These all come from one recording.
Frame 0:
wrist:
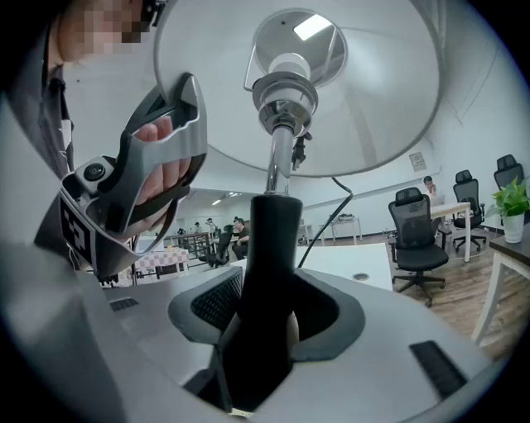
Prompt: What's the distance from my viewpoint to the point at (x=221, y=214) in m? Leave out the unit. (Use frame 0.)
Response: 5.17

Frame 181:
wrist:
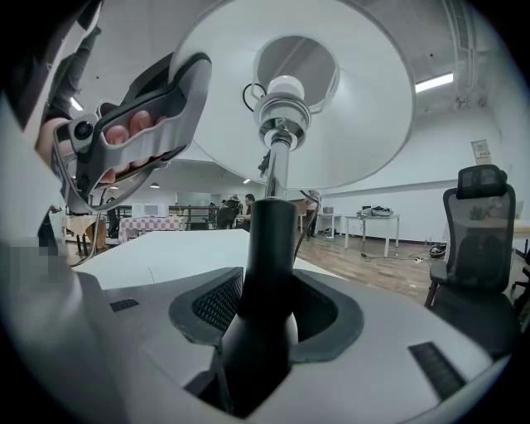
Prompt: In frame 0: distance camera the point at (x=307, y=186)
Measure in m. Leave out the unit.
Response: 5.08

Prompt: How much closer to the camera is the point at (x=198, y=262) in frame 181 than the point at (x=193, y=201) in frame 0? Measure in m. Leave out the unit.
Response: 4.17

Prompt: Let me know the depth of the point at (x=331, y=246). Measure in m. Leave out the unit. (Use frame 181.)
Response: 2.89

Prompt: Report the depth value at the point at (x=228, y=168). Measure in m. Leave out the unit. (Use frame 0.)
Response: 4.09

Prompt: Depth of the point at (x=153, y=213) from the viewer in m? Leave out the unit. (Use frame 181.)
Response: 2.04

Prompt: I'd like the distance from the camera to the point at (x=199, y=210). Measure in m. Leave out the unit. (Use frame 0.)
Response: 4.67

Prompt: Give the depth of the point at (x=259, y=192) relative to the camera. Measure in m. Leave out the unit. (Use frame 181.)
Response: 5.49

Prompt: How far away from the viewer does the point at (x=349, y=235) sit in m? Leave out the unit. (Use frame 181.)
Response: 3.61

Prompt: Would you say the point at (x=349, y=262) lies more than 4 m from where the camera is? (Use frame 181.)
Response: no

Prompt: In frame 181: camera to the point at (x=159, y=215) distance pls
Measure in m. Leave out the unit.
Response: 2.08

